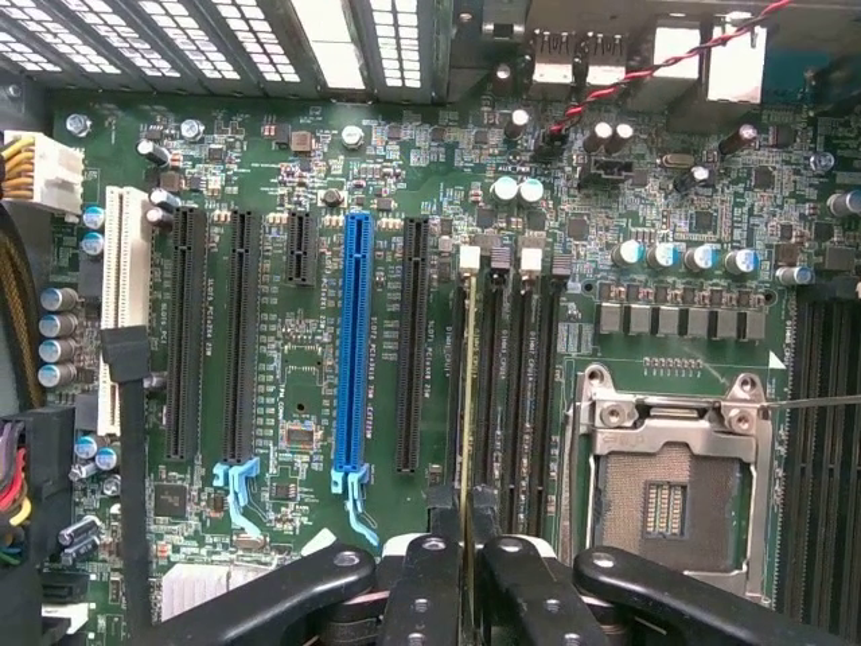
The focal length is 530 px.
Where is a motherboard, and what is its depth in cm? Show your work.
Position in the image: (396, 303)
Endpoints: (43, 368), (793, 366)
Span in the image = sqrt((793 - 43)^2 + (368 - 366)^2) = 750 px
Real span ≈ 27.2 cm
Depth = focal length * real span / span in the image = 530 * 27.2 / 750 = 19.2 cm
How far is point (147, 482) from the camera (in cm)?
19.6
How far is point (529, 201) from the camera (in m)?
0.19
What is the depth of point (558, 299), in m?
0.19
